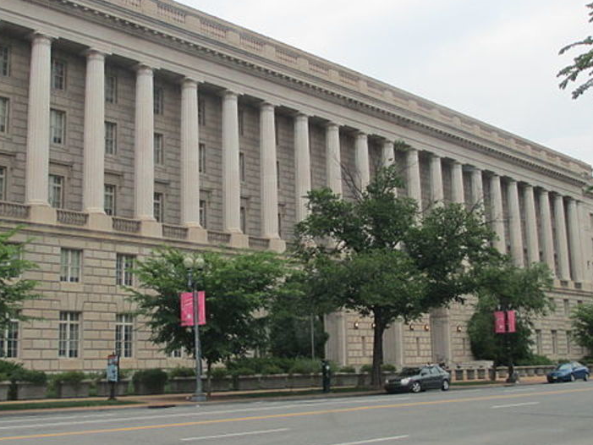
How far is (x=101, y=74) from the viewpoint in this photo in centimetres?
4577

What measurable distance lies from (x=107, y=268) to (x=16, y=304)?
19.8ft

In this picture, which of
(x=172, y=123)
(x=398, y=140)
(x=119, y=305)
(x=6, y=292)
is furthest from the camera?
(x=398, y=140)

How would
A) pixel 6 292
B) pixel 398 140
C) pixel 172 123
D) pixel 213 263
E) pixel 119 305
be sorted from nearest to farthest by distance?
1. pixel 6 292
2. pixel 213 263
3. pixel 119 305
4. pixel 172 123
5. pixel 398 140

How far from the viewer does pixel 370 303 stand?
40.5 metres

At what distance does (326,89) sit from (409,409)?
37.4 m

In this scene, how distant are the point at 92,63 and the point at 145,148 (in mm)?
5532

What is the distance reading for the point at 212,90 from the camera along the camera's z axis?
53.8 m

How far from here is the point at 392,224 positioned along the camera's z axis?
4431 centimetres

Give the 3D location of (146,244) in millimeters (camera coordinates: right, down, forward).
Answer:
(-8228, 1228, 45466)

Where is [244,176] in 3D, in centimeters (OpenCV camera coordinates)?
(-355, -312, 5607)

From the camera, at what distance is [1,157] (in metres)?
43.3

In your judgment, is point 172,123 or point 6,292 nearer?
point 6,292

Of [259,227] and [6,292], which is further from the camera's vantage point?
[259,227]

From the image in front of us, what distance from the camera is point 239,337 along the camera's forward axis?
3699cm

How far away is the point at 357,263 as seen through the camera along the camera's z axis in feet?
132

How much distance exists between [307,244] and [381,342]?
7.00 m

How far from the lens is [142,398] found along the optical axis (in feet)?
114

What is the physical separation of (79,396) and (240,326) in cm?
752

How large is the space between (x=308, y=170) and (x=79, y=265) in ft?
67.2

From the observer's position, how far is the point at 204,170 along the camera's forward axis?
53320mm

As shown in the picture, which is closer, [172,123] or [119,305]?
[119,305]

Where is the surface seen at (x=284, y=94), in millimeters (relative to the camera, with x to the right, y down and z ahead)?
(-821, -8807, 57077)
